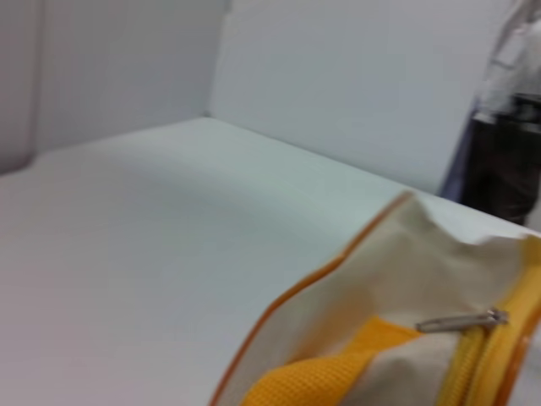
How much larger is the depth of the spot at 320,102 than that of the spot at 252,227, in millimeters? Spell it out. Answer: Three hundred nine millimetres.
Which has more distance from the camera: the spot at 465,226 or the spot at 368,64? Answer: The spot at 368,64.
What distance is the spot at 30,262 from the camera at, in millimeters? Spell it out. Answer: Three hundred sixty-five millimetres.
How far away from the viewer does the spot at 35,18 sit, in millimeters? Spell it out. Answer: Four hundred sixty-four millimetres.
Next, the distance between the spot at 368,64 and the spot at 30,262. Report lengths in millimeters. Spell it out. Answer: Five hundred ninety-three millimetres.
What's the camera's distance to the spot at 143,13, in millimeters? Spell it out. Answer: Six hundred twenty-one millimetres.
